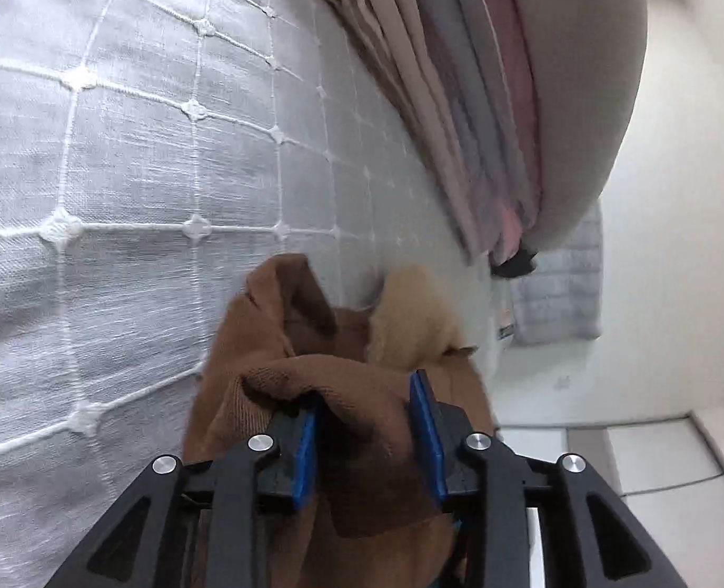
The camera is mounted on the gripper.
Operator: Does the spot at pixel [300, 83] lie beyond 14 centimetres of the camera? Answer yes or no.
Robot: Yes.
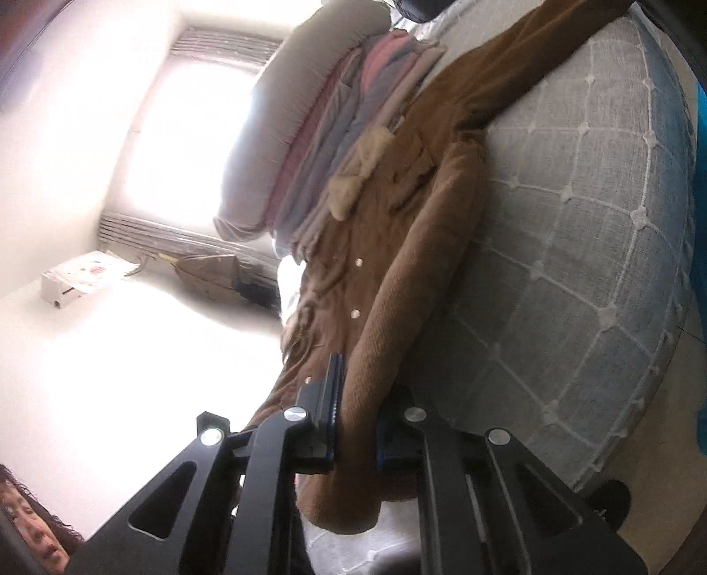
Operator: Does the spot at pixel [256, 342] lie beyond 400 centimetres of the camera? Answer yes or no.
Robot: No.
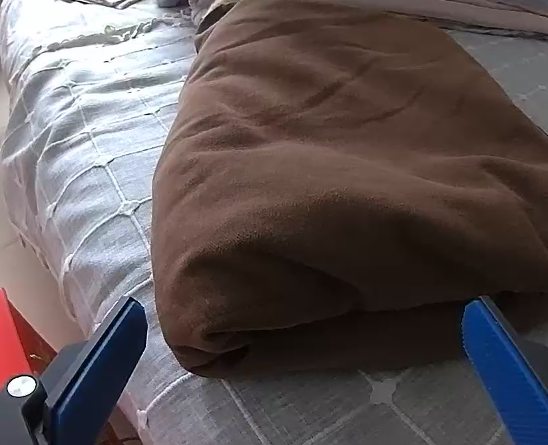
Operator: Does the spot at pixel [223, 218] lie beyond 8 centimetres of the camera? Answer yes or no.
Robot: Yes.
